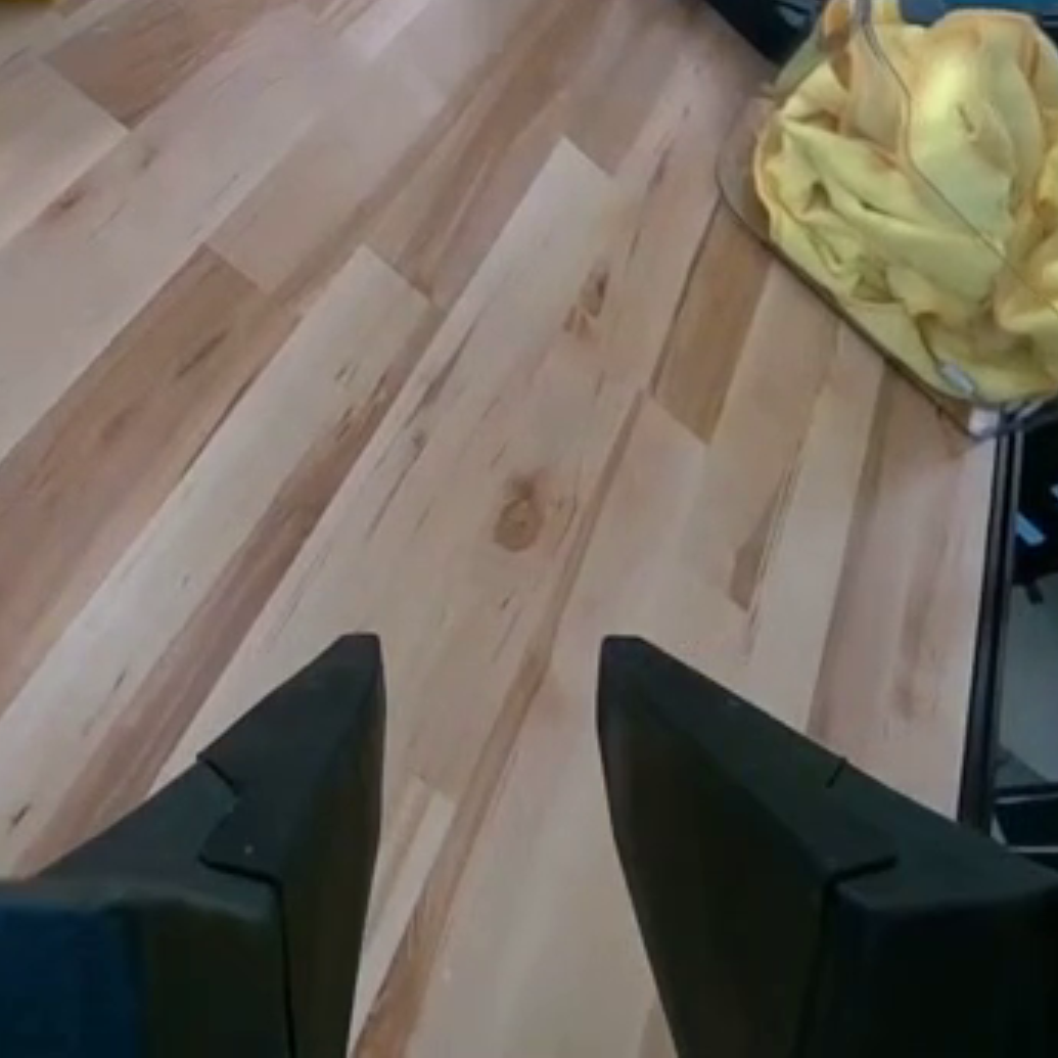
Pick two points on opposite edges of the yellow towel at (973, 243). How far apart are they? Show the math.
Real size ≈ 16.6 cm
Endpoints: (918, 374), (1056, 52)
Apparent size = √((1056 − 918)² + (374 − 52)²) = 350 px
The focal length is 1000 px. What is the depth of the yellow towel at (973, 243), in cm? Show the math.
Distance from the camera = focal length × real size / apparent size = 1000 × 16.6 / 350 = 47.4 cm
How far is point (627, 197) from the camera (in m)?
0.488
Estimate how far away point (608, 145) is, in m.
0.495
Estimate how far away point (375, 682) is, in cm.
9.4
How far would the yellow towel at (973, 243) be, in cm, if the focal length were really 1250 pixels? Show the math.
Distance from the camera = focal length × real size / apparent size = 1250 × 16.6 / 350 = 59.3 cm
